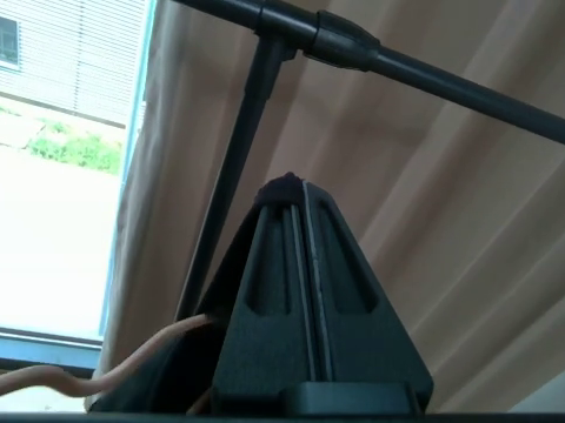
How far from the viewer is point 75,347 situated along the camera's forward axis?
43.96 inches

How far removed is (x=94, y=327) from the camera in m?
1.145

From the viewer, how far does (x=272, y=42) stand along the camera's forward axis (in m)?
0.266

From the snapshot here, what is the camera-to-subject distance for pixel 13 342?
1063mm

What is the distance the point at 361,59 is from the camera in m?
0.272

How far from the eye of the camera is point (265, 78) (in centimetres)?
28.4

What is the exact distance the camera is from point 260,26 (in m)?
0.258

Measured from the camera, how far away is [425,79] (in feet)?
0.951
